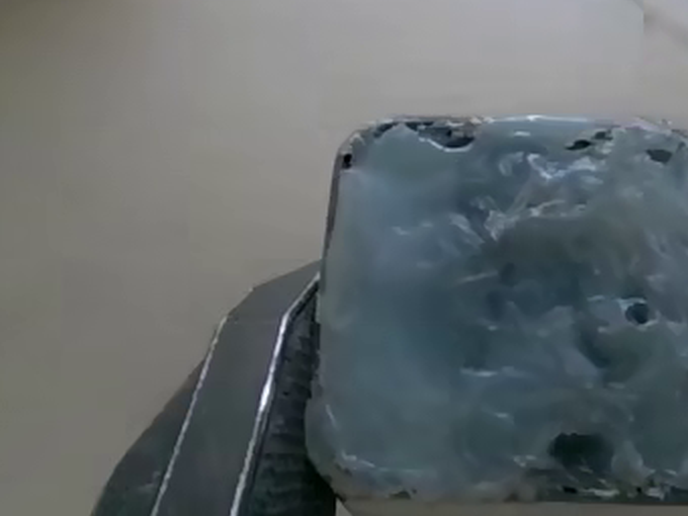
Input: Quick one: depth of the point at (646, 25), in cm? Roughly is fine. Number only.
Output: 17
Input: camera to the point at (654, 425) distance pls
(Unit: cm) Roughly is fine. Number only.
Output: 7
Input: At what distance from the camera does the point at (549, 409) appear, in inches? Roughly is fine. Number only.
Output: 3
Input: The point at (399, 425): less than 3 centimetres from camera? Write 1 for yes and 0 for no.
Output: 0
